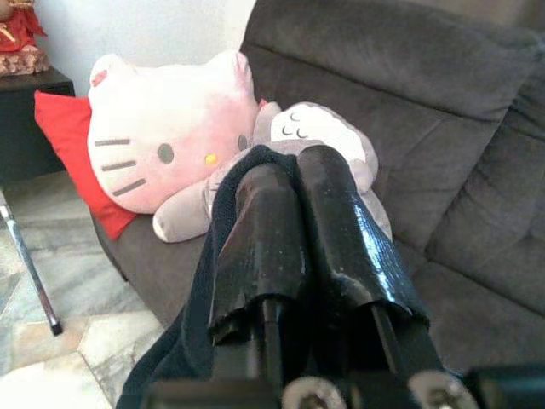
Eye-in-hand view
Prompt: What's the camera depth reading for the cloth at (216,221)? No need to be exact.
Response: 100 mm

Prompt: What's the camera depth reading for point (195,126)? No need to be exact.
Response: 761 mm

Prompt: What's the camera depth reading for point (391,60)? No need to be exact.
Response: 843 mm

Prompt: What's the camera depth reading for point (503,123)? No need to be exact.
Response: 738 mm

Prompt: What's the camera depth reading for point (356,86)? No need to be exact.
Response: 906 mm

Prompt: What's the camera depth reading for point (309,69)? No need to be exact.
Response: 996 mm

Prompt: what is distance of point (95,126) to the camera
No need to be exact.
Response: 717 mm

